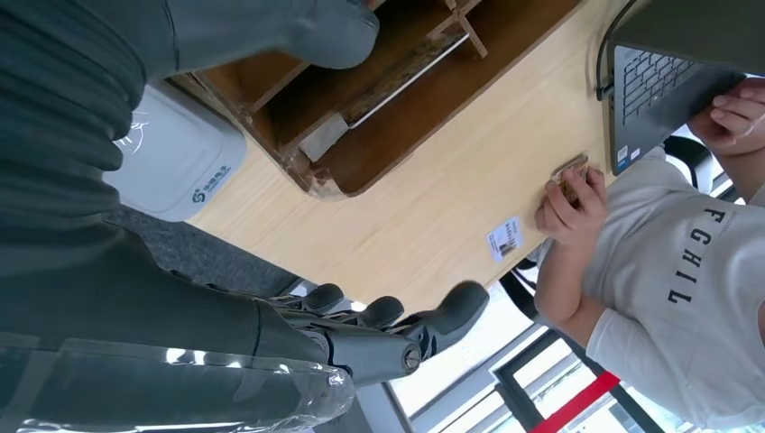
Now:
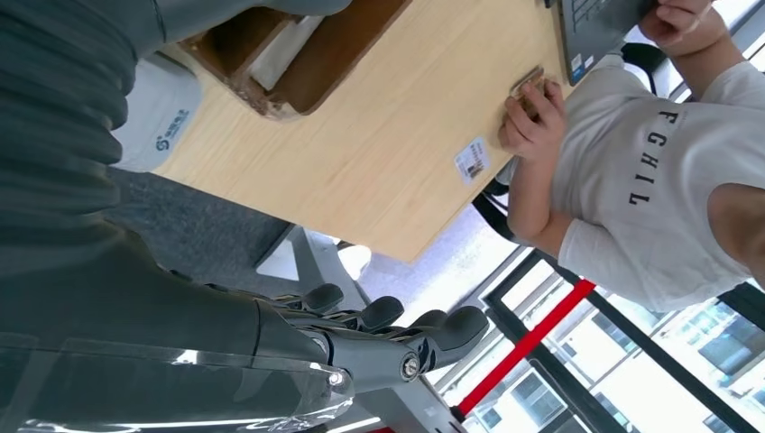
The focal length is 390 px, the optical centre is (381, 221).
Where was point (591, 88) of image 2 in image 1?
[631, 178]
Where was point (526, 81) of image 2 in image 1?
[569, 167]
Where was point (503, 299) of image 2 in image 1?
[515, 374]
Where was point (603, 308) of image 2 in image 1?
[625, 402]
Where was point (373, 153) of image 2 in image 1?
[406, 223]
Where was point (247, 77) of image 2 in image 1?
[297, 150]
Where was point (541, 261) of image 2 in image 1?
[559, 340]
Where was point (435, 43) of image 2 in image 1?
[483, 123]
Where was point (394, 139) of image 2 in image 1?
[430, 211]
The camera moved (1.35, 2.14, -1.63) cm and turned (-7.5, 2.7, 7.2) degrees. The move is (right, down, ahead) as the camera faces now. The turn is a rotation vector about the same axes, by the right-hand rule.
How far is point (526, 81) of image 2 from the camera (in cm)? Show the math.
Match in image 1: (569, 167)
Lens distortion: small
Corrected for the turn = (569, 167) rotated by (7.5, -2.7, -7.2) degrees = (541, 93)
Shift in x = 541 - 526 = 15 px
Pixels from centre = 541 - 381 = 160 px
Depth = (focal length * move right - pixels from centre * move ahead) / shift = (390 * 1.35 - 160 * (-1.63)) / 15 = (526.5 - (-260.8)) / 15 = 787.3 / 15 = 52.5 cm
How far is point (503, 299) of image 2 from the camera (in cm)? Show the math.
Match in image 1: (515, 374)
Lens distortion: small
Corrected for the turn = (515, 374) rotated by (7.5, -2.7, -7.2) degrees = (504, 300)
Shift in x = 504 - 503 = 1 px, too small to triangulate
Depth by eye: about 372.4 cm
